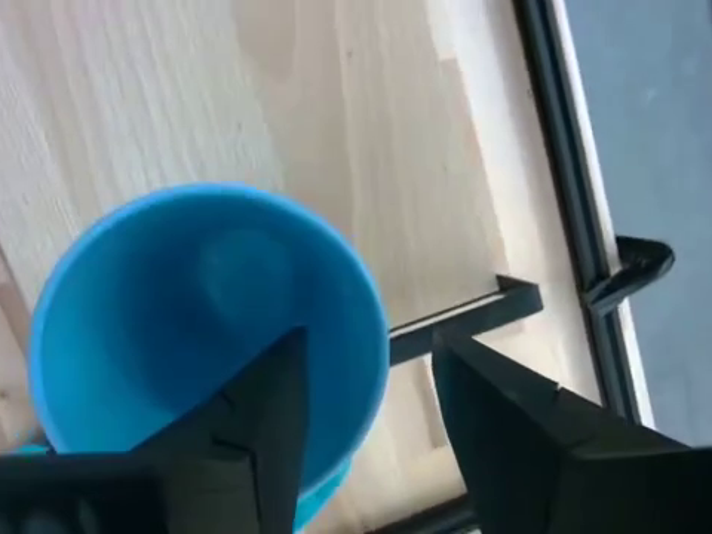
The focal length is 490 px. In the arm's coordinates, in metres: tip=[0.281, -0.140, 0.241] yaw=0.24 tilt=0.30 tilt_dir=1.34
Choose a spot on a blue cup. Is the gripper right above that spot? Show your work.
Blue cup: at (199, 321)
Spot straight below the gripper: (376, 338)
Gap right in the image ≈ -0.050 m
Gap up in the image ≈ -0.005 m (measured parallel to the ground, though from here the point appears above the landing spot)
Image right, in the arm's axes = (cos(yaw), sin(yaw)) = (cos(0.24), sin(0.24)) = (0.971, 0.238)
Image up, in the arm's axes = (-sin(yaw), cos(yaw)) = (-0.238, 0.971)
Move = gap right * image right + gap up * image up = -0.050 * (0.971, 0.238) + (-0.005) * (-0.238, 0.971) = (-0.047, -0.017) m
Target = tip + move = (0.281, -0.140) + (-0.047, -0.017) = (0.234, -0.157) m
Length of the move = sqrt((-0.047)^2 + (-0.017)^2) = 0.050 m
Lined up (within 0.02 m)? 0.050 >= 0.02, so no
